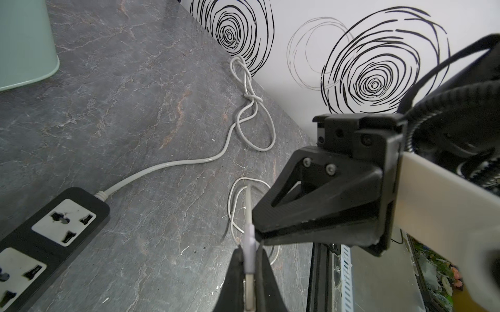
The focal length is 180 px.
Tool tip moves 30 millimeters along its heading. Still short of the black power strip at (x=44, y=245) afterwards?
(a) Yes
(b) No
(a)
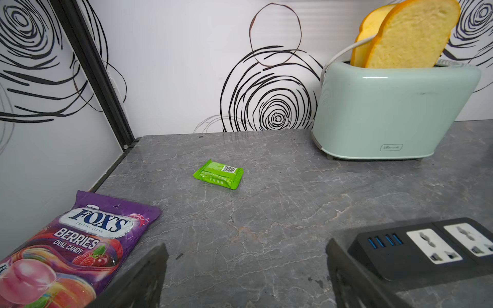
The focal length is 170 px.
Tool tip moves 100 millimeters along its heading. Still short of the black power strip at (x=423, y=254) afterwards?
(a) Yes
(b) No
(b)
